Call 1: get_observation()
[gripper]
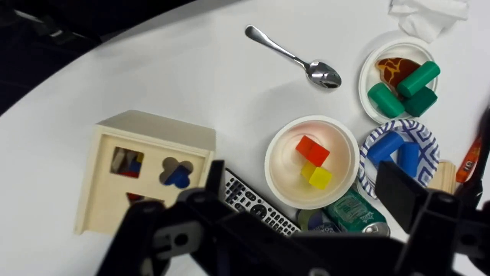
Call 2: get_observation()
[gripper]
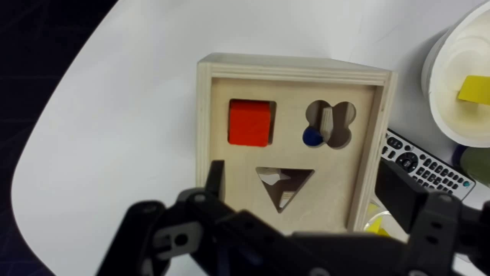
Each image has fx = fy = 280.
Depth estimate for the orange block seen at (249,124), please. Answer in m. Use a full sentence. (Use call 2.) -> The orange block seen at (249,124) appears at a camera distance of 0.203 meters.
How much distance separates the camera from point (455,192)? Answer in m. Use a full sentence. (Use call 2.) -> Point (455,192) sits 0.375 meters from the camera.
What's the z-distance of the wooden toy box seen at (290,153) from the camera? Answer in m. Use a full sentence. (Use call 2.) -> The wooden toy box seen at (290,153) appears at a camera distance of 0.221 meters.
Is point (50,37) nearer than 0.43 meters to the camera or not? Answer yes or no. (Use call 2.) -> no
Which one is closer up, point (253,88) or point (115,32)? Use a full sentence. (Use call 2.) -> Depth-wise, of point (253,88) and point (115,32), the nearer is point (253,88).
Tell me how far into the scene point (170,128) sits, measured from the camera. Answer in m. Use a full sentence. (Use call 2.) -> The picture puts point (170,128) at a depth of 0.342 meters.
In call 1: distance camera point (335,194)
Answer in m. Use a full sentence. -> Point (335,194) lies at roughly 0.458 meters from the camera.
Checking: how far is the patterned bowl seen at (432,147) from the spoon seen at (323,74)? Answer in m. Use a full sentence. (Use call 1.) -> The direct distance between the patterned bowl seen at (432,147) and the spoon seen at (323,74) works out to 0.226 meters.
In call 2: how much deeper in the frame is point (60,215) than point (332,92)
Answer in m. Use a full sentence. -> With point (332,92) set to zero depth, point (60,215) sits at 0.166 meters.
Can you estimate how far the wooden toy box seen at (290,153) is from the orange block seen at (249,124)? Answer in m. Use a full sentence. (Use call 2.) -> The estimated distance from the wooden toy box seen at (290,153) to the orange block seen at (249,124) is 0.043 meters.
